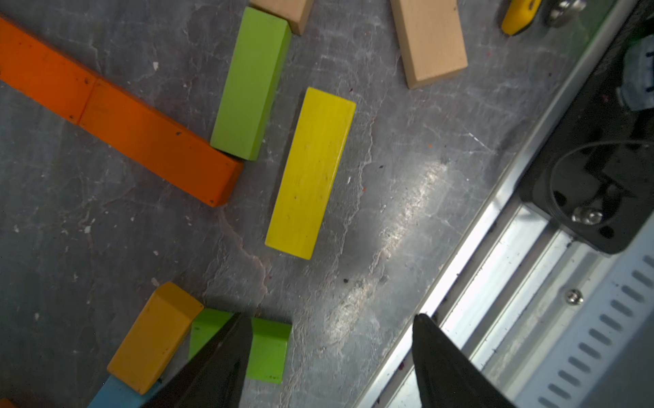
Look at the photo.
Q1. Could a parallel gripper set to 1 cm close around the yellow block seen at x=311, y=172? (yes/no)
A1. No

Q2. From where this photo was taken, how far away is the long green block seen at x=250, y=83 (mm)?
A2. 127 mm

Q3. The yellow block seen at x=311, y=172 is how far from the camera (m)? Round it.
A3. 0.13 m

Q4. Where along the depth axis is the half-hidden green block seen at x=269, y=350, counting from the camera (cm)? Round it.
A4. 14 cm

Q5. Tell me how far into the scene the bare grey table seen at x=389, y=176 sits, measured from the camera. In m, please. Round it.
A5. 0.14 m

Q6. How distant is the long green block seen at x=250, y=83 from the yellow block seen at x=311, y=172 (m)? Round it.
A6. 0.06 m

